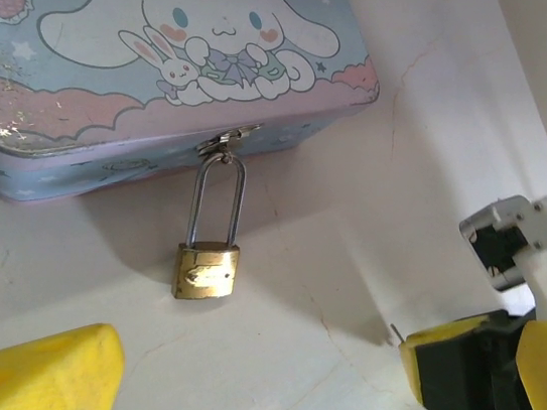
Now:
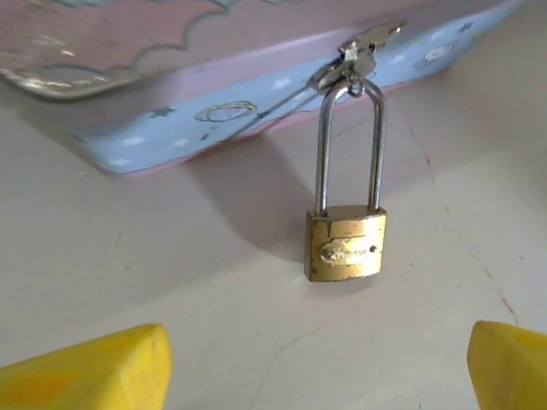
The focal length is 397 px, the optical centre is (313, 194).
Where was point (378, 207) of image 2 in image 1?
[234, 244]
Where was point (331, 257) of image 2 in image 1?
[195, 280]
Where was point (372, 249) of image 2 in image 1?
[226, 275]
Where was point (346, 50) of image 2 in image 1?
[221, 136]
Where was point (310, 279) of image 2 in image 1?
[176, 297]
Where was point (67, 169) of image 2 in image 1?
out of view
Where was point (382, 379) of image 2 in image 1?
[225, 378]
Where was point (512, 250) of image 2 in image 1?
[331, 283]
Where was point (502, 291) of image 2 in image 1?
[321, 313]
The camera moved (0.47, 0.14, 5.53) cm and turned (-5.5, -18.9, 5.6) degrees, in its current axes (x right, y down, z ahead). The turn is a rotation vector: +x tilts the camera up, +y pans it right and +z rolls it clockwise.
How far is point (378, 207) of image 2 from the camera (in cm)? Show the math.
In image 1: (234, 244)
Lens distortion: small
With the camera's turn undone = (234, 244) rotated by (5.5, 18.9, -5.6) degrees = (370, 206)
Disparity in x = 370 − 378 = -8 px, too small to triangulate
Depth by eye ≈ 15.0 cm
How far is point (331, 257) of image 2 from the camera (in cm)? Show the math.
In image 1: (195, 280)
Lens distortion: small
With the camera's turn undone = (195, 280) rotated by (5.5, 18.9, -5.6) degrees = (337, 242)
Disparity in y = 242 − 257 = -15 px
Pixels from centre = 242 − 194 = 48 px
Depth = (focal length × move down − pixels from centre × move ahead) ÷ disparity = (397 × 0.14 − 48 × 5.53) ÷ (-15) = (55.58 − 265.44) ÷ (-15) = -209.86 ÷ (-15) = 14.0 cm
